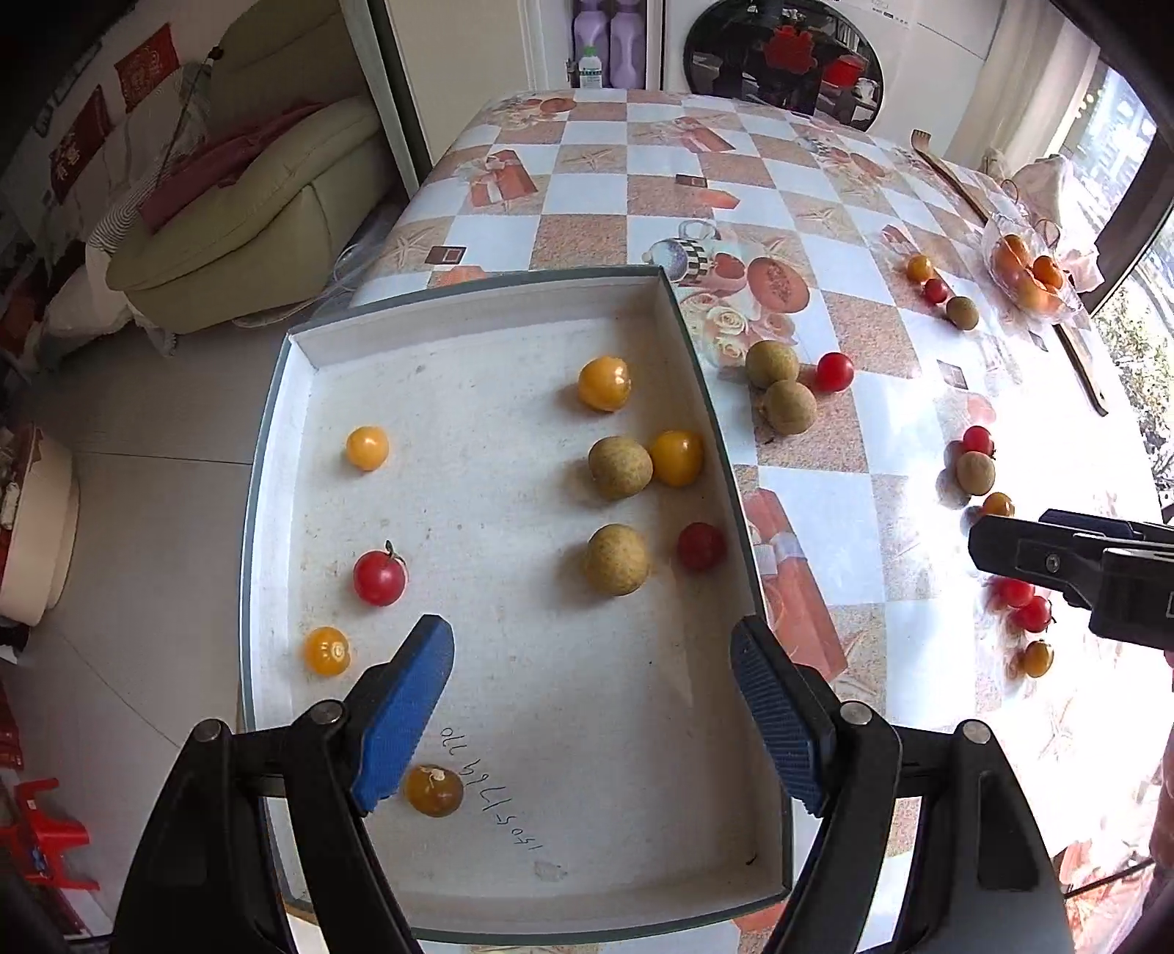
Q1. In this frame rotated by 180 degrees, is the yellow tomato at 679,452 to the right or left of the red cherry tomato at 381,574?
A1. left

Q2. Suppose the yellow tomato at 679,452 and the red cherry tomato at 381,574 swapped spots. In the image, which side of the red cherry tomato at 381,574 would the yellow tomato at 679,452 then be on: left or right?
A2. left

